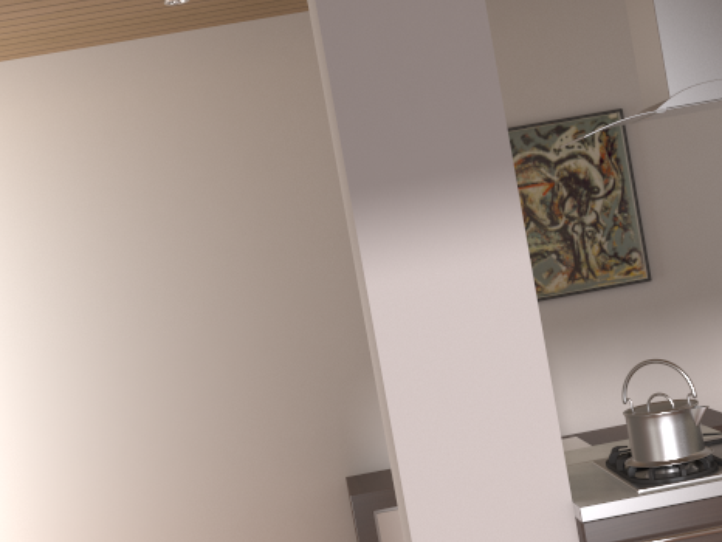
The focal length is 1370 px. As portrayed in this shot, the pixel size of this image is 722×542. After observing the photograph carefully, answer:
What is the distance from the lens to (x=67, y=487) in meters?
6.16

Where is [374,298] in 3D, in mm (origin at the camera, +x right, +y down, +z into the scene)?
(32, 65, 3278)

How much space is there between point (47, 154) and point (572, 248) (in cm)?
240

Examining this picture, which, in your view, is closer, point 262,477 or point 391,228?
point 391,228

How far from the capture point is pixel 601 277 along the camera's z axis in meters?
6.26

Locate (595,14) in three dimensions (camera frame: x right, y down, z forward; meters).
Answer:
(1.07, -1.17, 6.27)

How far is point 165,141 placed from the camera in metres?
6.17

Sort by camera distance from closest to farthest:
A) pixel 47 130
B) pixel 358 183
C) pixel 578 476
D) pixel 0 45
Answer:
pixel 358 183 < pixel 578 476 < pixel 0 45 < pixel 47 130

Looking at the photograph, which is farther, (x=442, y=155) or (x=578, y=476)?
(x=578, y=476)

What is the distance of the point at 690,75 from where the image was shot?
11.1 ft

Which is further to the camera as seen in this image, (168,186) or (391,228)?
(168,186)

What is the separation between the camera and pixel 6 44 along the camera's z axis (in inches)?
227

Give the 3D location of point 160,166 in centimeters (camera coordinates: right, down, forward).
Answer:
(-89, -47, 617)

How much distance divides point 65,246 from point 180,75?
36.3 inches

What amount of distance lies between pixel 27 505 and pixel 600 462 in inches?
129

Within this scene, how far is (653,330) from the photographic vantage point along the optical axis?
248 inches

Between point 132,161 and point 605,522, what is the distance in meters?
3.51

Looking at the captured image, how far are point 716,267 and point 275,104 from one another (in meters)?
2.16

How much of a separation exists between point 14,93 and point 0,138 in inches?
8.2

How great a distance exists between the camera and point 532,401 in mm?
3299

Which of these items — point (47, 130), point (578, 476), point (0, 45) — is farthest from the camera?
point (47, 130)

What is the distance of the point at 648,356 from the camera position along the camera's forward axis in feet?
20.6

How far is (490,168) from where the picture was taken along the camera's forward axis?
10.8 feet
